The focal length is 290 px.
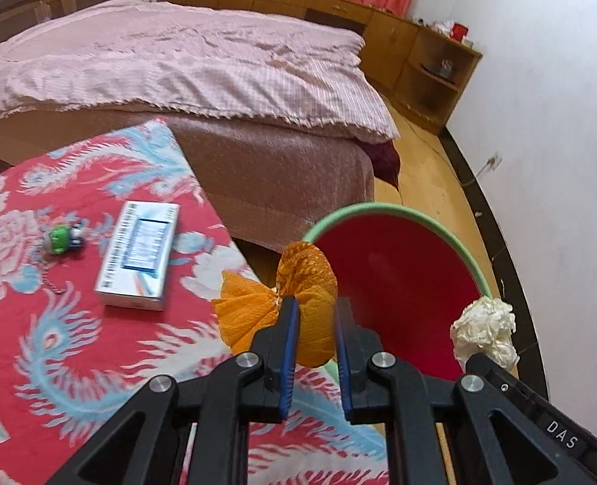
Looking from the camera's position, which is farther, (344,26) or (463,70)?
(344,26)

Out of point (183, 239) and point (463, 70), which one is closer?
point (183, 239)

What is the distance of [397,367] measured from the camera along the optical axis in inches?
2.88

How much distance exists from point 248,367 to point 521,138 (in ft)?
5.26

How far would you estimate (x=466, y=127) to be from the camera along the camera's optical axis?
1.61m

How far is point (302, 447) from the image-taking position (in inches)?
5.60

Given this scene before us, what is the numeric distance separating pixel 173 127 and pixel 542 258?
1.32 metres

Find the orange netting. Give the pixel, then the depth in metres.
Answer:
[304, 296], 0.119 metres

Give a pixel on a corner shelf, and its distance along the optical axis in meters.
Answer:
(441, 71), 1.833 meters

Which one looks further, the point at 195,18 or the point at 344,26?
the point at 344,26

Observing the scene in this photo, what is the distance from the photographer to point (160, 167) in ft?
0.90

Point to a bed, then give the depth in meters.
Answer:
[192,61], 0.608 meters

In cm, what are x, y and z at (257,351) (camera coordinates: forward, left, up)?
(8.4, 1.3, -3.3)

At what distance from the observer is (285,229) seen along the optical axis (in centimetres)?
69.4

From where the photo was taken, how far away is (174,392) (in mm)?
64

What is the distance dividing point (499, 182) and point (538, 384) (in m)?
1.02

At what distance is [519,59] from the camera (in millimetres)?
1042

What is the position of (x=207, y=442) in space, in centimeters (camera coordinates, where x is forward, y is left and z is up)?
(4.8, 2.0, -4.2)

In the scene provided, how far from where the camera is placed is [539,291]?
825mm

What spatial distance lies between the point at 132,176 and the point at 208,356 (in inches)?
7.92

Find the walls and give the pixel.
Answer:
(580,132)
